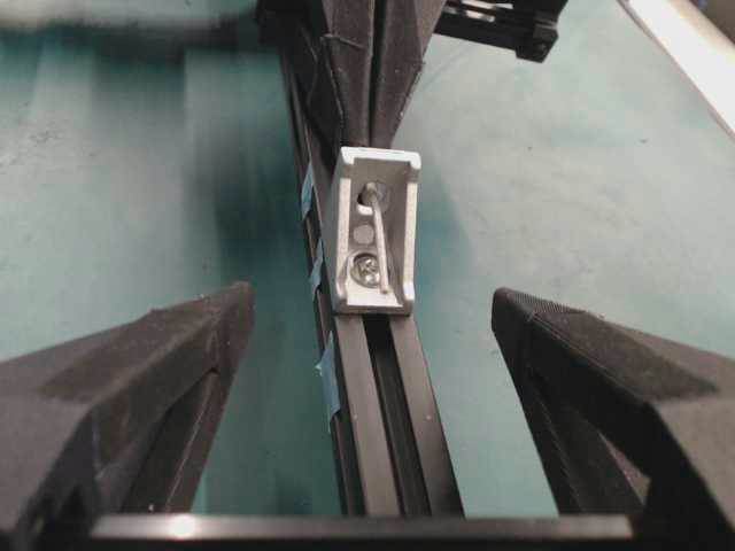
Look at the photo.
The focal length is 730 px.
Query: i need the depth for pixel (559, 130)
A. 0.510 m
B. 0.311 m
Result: B. 0.311 m
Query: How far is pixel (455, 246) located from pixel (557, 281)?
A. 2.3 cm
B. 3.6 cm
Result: B. 3.6 cm
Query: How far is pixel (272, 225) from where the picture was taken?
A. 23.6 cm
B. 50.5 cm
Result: A. 23.6 cm
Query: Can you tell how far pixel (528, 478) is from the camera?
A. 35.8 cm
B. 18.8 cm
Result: B. 18.8 cm
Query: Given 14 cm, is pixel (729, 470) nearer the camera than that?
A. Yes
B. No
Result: A. Yes
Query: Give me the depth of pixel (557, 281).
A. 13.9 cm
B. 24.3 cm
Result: B. 24.3 cm
